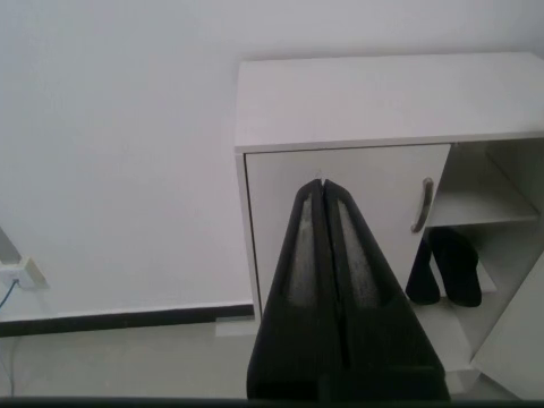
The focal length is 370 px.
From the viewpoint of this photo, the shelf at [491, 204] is 24 in away.
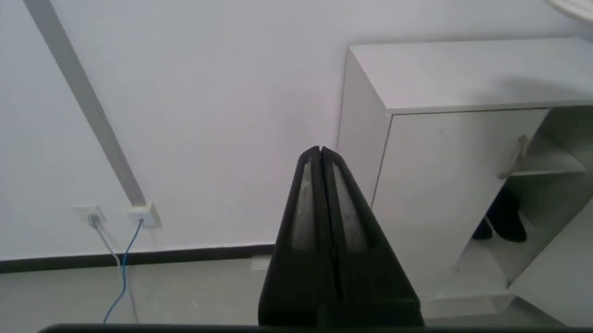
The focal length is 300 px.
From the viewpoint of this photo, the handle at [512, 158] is 19 in away.
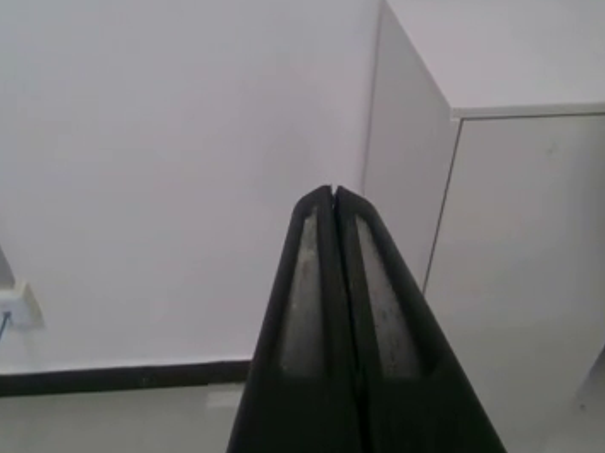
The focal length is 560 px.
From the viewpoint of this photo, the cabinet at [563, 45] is 19 in away.
